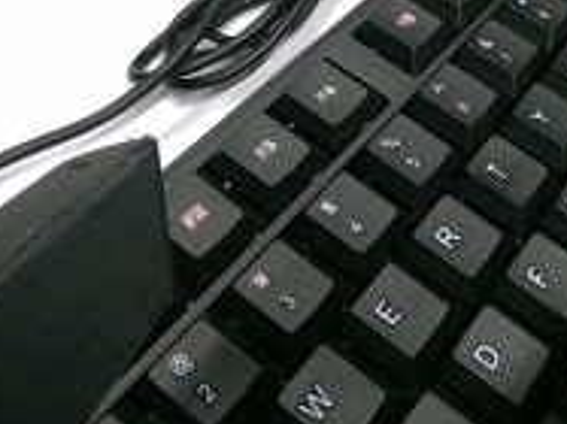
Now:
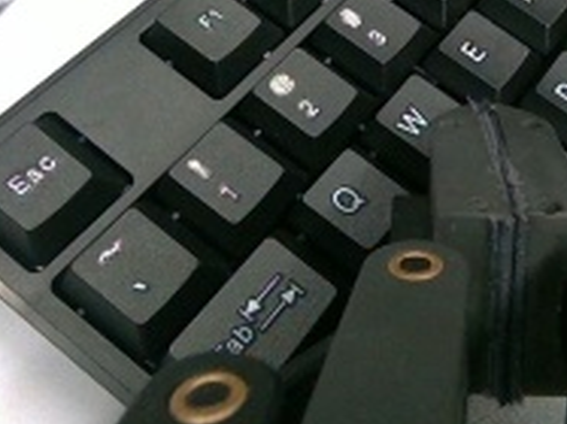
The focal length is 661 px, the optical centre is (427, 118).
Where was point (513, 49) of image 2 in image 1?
[431, 307]
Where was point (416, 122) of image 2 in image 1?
[321, 403]
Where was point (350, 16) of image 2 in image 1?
[260, 278]
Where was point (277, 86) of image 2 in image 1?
[176, 366]
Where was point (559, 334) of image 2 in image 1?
out of view
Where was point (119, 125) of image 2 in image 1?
hidden
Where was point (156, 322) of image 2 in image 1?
out of view
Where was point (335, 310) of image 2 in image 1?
out of view
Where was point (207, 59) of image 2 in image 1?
hidden
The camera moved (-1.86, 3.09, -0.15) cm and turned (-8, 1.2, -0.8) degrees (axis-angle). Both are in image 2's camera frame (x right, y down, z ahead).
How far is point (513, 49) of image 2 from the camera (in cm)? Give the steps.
In image 1: (431, 307)
Lens distortion: small
With the camera's turn undone = (431, 307) rotated by (8, -1.2, 0.8) degrees = (415, 210)
Parallax in y = 210 - 49 = 161 px
Pixels from centre = 210 - 118 = 92 px
Depth = (focal length * move down - pixels from centre * move ahead) / parallax = (661 * 3.09 - 92 * (-0.15)) / 161 = (2042.49 - (-13.8)) / 161 = 2056.29 / 161 = 12.8 cm
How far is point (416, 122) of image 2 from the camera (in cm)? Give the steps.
In image 1: (321, 403)
Lens distortion: small
With the camera's turn undone = (321, 403) rotated by (8, -1.2, 0.8) degrees = (309, 298)
Parallax in y = 298 - 122 = 176 px
Pixels from centre = 298 - 118 = 180 px
Depth = (focal length * move down - pixels from centre * move ahead) / parallax = (661 * 3.09 - 180 * (-0.15)) / 176 = (2042.49 - (-27)) / 176 = 2069.49 / 176 = 11.8 cm
